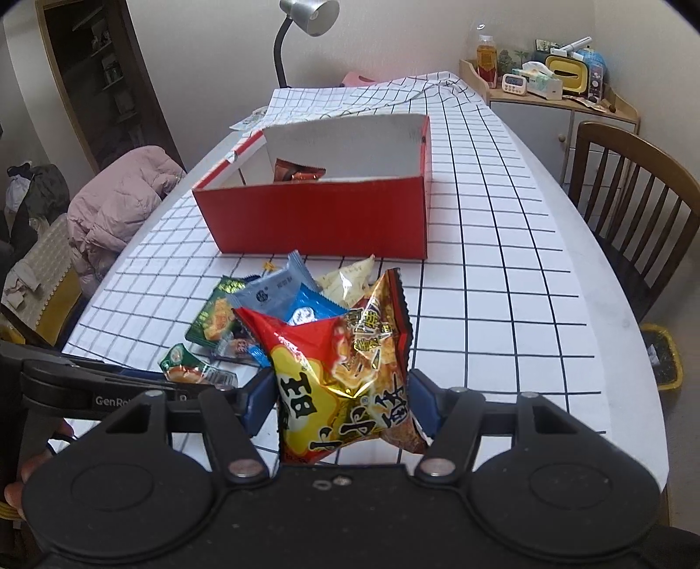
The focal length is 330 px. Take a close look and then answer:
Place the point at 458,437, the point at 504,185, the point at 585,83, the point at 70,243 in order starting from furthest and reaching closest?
the point at 70,243 > the point at 585,83 > the point at 504,185 > the point at 458,437

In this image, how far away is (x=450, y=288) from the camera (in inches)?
13.02

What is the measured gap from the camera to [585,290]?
29.2 cm

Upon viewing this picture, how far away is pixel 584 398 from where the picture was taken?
0.218 m

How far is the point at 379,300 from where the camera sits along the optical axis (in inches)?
5.68

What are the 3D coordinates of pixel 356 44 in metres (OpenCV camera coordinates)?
(0.046, -0.919, 0.925)

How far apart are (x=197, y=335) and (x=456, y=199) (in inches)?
15.05

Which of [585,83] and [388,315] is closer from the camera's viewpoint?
[388,315]

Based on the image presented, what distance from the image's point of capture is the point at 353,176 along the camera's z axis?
52.3 cm

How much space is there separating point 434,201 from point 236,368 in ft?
1.128

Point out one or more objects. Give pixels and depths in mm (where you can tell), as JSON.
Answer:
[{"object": "pink padded jacket", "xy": [118, 205], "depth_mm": 923}, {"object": "wooden slatted chair", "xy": [634, 210]}, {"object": "orange packet", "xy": [299, 173], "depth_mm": 430}, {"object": "crinkled red-and-yellow foil bag", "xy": [345, 376], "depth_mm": 126}, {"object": "open red cardboard box", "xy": [319, 219], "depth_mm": 350}]

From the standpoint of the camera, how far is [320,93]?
0.927m

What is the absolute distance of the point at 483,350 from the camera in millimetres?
274

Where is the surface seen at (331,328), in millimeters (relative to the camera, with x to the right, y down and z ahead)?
(-5, 13, 141)

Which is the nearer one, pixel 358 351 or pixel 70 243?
pixel 358 351

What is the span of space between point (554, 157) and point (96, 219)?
5.218 ft

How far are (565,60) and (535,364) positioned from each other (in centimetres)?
112.8

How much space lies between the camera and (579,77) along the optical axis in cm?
70.3
